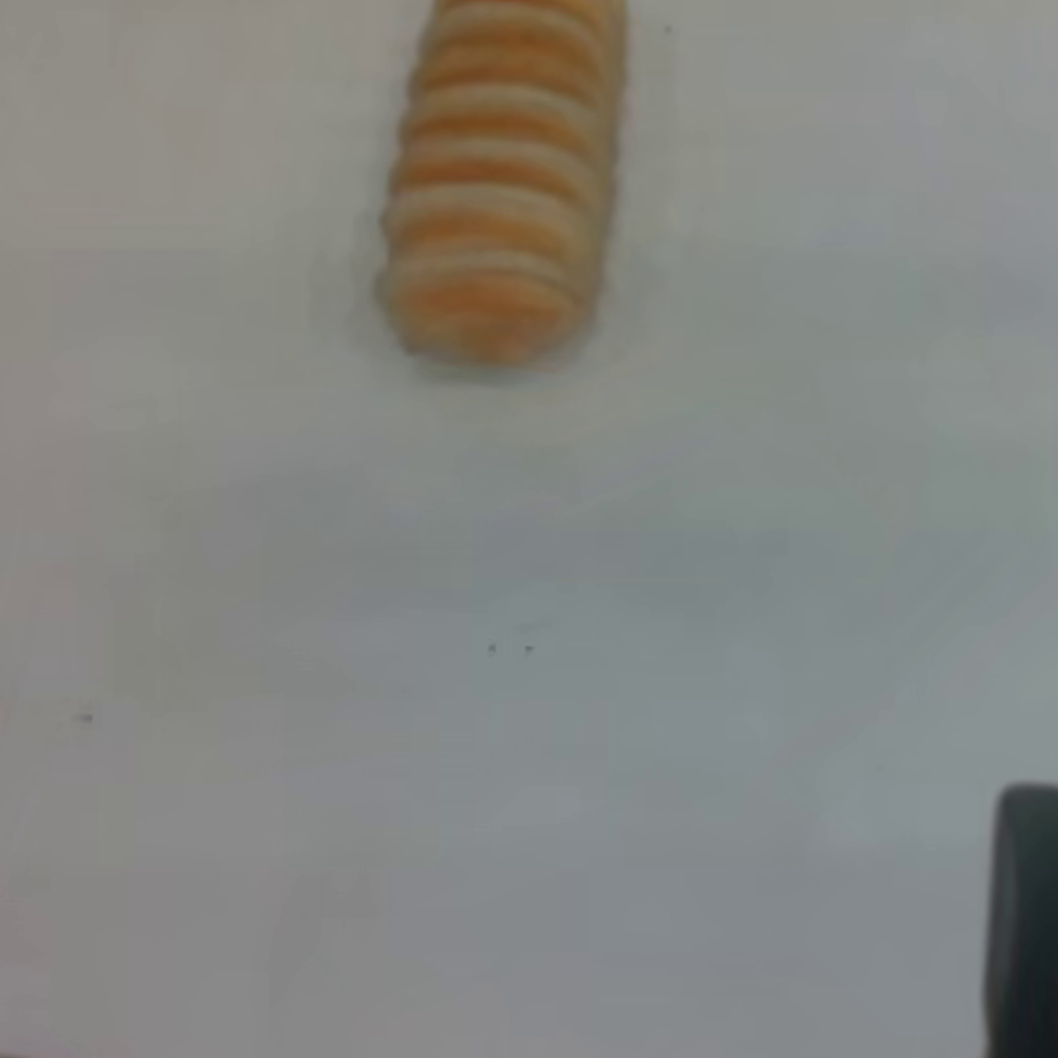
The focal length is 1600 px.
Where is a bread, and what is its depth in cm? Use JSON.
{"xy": [502, 149], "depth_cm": 45.9}
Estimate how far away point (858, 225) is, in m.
0.51
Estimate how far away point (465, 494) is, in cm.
46.2
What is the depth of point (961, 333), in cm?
48.8
